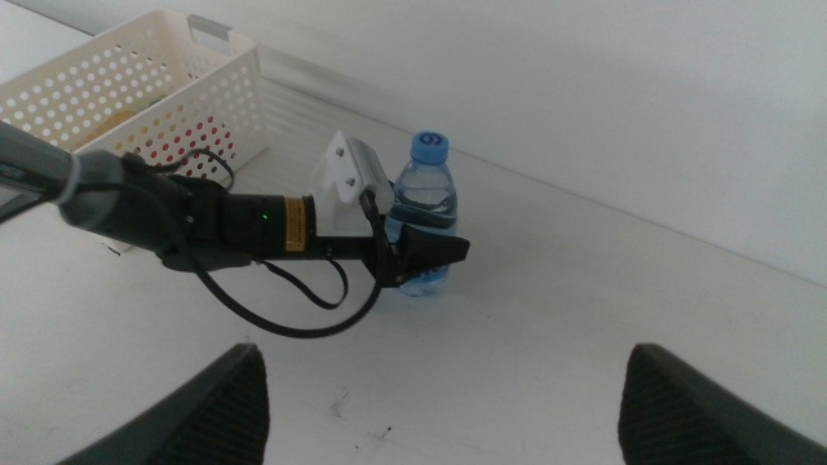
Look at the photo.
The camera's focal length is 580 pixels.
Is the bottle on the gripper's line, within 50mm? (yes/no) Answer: no
